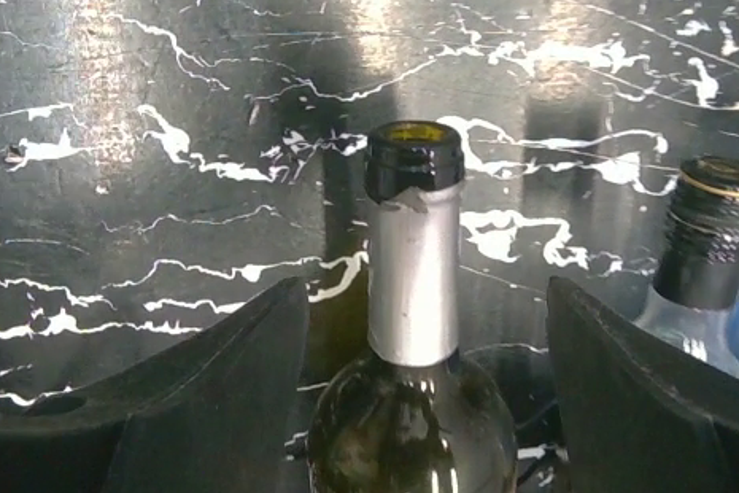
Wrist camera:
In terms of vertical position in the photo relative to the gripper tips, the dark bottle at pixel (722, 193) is further up.
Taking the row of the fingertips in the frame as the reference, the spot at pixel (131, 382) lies below it.
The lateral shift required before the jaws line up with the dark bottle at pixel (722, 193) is 9.1 cm to the right.
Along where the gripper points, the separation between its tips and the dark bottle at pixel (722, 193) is 4.6 cm.
